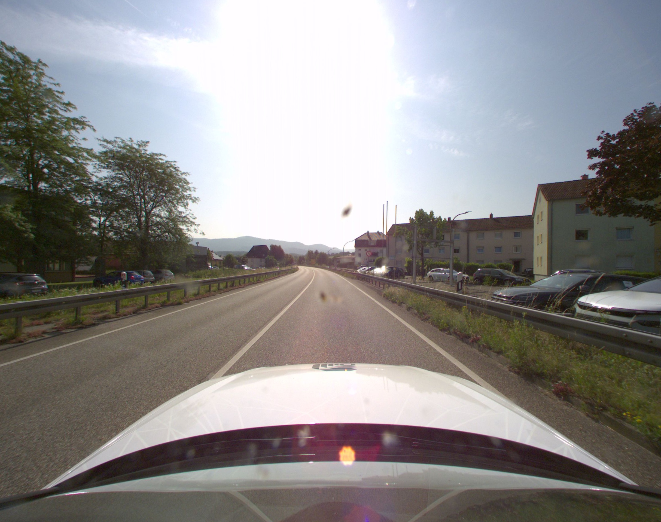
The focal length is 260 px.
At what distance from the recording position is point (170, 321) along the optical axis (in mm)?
7542

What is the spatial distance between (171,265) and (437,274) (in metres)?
38.2

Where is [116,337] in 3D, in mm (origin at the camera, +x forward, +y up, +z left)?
(5784, -1670, 4710)

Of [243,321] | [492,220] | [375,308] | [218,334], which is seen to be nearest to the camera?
[218,334]

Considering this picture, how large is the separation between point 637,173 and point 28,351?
2293 centimetres

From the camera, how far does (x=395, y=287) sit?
12.8 m

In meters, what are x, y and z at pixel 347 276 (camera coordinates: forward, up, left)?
(31.70, -1.89, -2.05)

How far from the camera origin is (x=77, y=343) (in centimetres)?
536

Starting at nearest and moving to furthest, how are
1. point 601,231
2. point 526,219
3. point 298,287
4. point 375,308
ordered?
point 375,308 < point 298,287 < point 601,231 < point 526,219

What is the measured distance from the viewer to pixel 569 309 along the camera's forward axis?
13.9 feet

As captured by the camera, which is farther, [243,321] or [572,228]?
[572,228]

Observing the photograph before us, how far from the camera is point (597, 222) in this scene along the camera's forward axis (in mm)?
25532

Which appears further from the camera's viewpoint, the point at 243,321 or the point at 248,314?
the point at 248,314

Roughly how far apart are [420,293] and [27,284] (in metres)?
21.6

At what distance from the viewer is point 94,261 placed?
1097 inches

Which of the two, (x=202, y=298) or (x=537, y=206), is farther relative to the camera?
(x=537, y=206)

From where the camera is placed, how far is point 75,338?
5884 mm

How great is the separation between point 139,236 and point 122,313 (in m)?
26.9

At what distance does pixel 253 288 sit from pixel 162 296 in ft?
19.6

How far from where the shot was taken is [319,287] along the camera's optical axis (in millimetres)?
17728

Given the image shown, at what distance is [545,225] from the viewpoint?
96.4ft

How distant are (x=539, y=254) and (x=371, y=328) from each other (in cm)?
3607

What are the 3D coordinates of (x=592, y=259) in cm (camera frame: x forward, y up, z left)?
(2573, 7, -2545)
